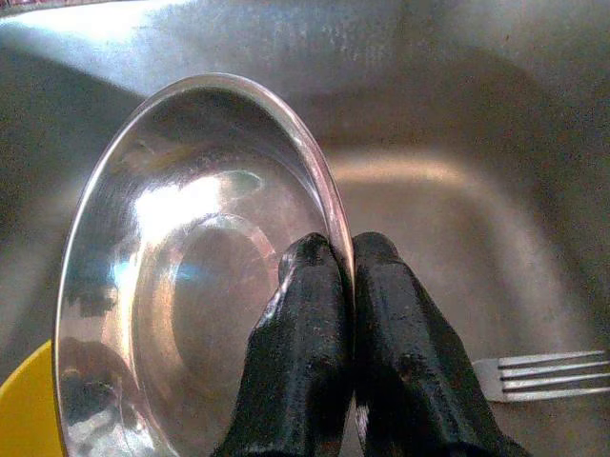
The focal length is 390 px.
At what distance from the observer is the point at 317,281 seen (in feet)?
0.237

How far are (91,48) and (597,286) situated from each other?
32.7 cm

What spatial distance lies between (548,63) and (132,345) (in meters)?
0.262

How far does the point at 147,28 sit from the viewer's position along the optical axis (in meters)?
0.231

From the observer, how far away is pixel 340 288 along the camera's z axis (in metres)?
0.074

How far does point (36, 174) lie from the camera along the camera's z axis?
0.949 feet

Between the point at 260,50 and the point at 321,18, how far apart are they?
1.68 inches

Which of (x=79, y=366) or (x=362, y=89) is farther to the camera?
(x=362, y=89)

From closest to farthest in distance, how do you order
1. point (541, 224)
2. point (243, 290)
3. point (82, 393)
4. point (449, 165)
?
point (243, 290) → point (82, 393) → point (541, 224) → point (449, 165)

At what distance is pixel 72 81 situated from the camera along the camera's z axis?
258 mm

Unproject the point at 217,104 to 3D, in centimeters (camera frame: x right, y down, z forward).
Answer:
(-3.0, -4.1, 13.1)

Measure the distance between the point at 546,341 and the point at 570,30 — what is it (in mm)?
165

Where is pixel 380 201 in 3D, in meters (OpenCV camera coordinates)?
(0.059, -0.018, 0.300)

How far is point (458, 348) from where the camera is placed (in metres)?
0.063

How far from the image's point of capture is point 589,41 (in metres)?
0.189

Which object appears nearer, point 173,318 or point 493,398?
point 173,318

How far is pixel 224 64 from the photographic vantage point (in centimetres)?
24.6

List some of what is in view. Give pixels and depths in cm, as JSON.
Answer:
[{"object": "steel bowl", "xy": [182, 276], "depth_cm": 17.5}, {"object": "fork", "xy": [543, 372], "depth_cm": 19.9}]
